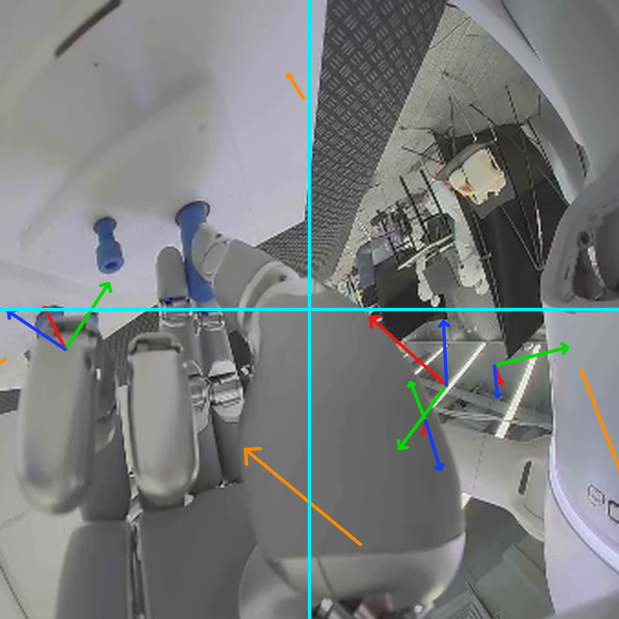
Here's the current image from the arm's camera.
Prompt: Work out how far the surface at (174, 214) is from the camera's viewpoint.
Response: 4.8 inches, roughly.

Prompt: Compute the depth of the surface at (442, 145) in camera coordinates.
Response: Estimated at 57.3 inches.

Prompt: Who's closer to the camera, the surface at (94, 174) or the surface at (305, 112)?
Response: Going with the surface at (94, 174).

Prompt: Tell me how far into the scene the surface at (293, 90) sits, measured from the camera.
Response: About 3.9 inches from the camera.

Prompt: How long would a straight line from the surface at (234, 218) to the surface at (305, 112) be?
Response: Around 3.1 inches, point to point.

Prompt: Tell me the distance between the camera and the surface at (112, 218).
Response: Close to 3.6 inches.

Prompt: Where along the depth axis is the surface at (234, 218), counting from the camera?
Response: It's about 6.5 inches away.

